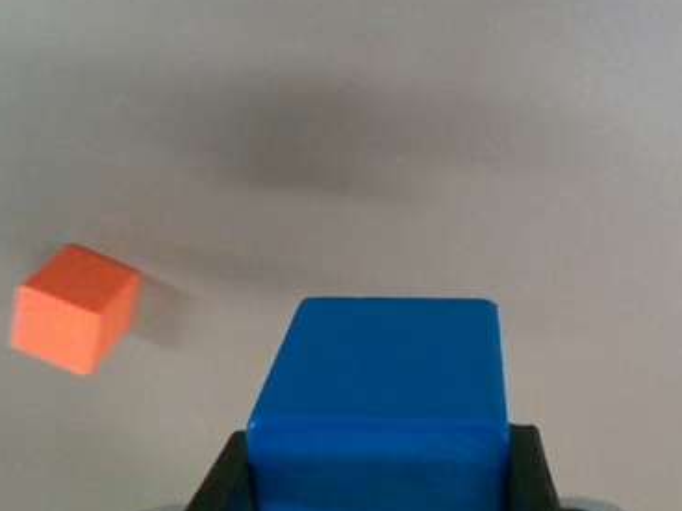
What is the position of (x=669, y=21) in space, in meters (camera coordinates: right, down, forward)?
(0.151, -0.107, 0.307)

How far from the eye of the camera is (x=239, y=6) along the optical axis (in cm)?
36.0

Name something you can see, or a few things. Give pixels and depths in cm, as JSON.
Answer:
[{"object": "blue block", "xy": [375, 476], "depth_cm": 13.5}]

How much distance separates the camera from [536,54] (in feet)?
1.088

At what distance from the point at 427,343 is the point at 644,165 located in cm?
24.2

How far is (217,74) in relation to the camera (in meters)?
0.384

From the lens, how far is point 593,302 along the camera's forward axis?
1.289 ft

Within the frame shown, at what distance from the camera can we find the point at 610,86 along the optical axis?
329 millimetres

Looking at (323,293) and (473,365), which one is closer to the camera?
(473,365)

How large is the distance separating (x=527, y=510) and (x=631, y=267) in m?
0.283

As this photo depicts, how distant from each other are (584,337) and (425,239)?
11.0 cm

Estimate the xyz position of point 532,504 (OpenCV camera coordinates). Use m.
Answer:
(0.033, 0.043, 0.125)

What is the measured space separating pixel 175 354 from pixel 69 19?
0.728ft

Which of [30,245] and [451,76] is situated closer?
[451,76]

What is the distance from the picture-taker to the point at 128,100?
0.406 m

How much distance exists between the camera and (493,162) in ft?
1.200

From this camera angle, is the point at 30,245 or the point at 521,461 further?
the point at 30,245

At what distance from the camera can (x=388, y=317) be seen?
164mm
